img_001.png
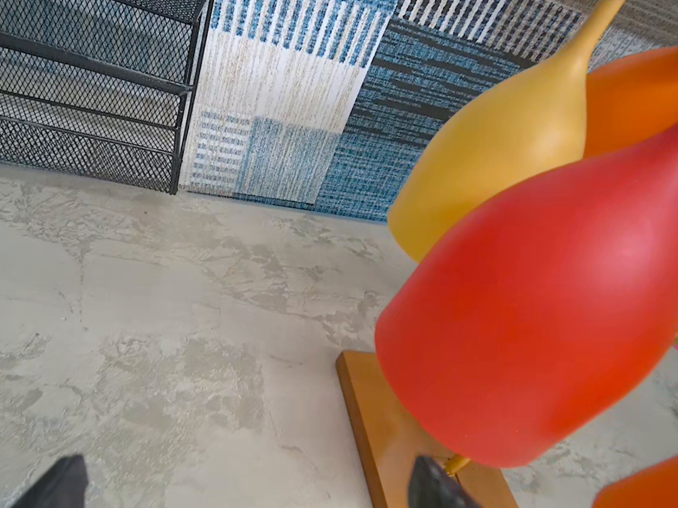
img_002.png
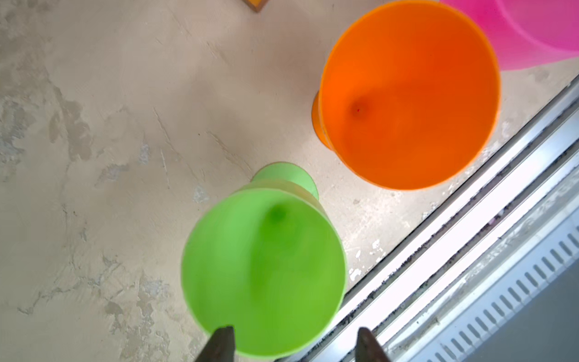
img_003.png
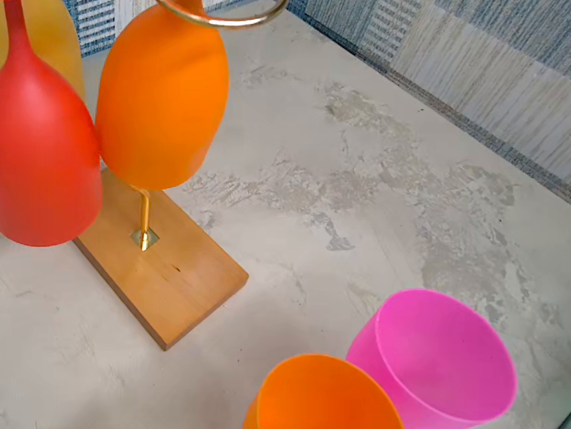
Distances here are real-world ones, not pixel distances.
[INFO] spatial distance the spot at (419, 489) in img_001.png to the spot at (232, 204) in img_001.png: 0.479 meters
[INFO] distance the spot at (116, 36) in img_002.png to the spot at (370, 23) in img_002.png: 0.275 meters
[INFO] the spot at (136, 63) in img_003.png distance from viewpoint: 0.226 meters
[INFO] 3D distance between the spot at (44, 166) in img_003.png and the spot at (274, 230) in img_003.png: 0.363 meters
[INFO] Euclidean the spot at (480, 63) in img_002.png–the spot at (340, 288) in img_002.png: 0.123 meters
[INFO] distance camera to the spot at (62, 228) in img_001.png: 0.379 meters
